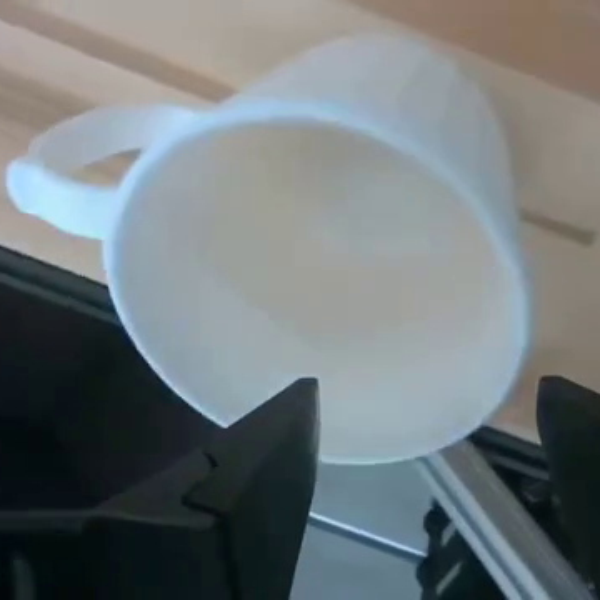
> Scanning the image right to left, which of the white mug at (362, 209) or the handle at (54, 197) would the arm reach last?
The handle.
> To crop this photo so the white mug at (362, 209) is cut out but the handle at (54, 197) stays in, which side should be trimmed: right or left?
Right.
